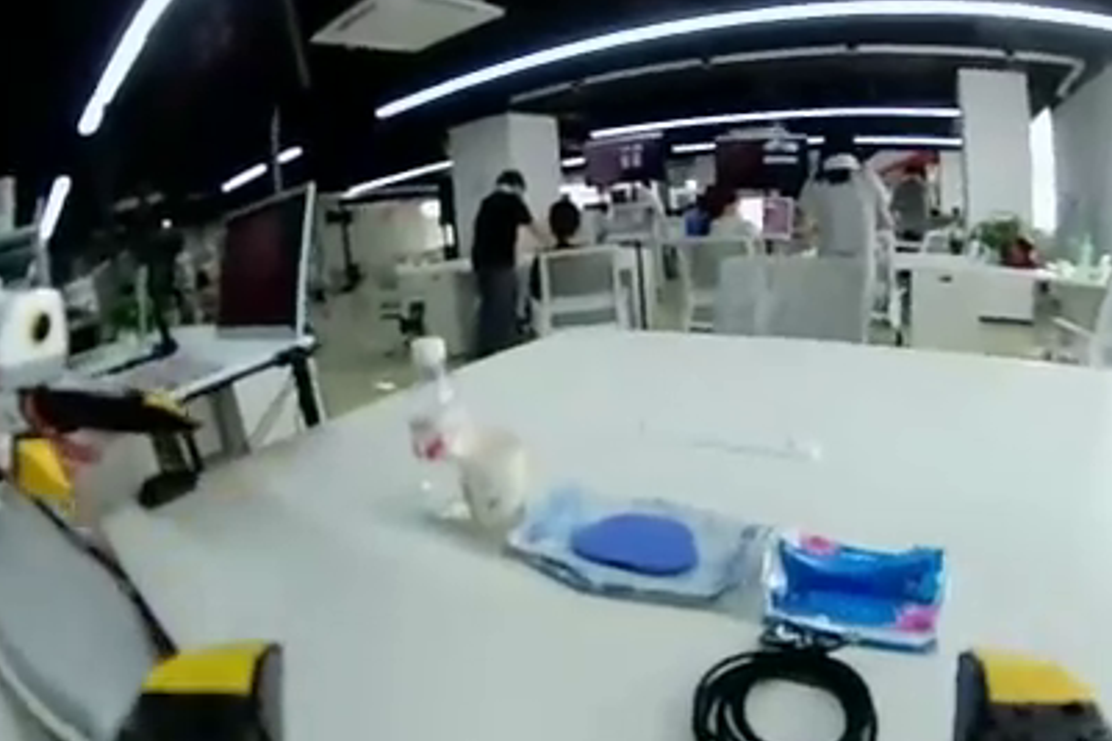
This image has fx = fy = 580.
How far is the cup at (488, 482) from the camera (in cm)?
53.6
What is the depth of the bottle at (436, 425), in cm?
57.3
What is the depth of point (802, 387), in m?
0.899
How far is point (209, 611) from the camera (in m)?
0.399
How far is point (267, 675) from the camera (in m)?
0.088
